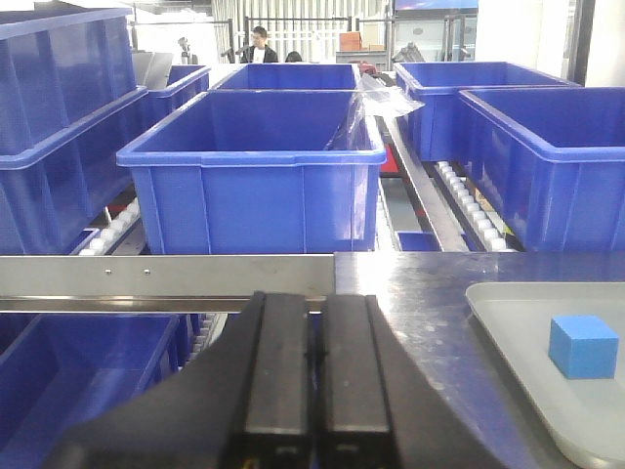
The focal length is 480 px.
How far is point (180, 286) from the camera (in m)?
0.699
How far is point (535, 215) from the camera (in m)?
0.658
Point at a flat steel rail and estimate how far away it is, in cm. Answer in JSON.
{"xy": [167, 277], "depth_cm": 69.4}
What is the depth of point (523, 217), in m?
0.691
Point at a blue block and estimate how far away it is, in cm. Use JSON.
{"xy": [583, 346], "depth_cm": 36.2}
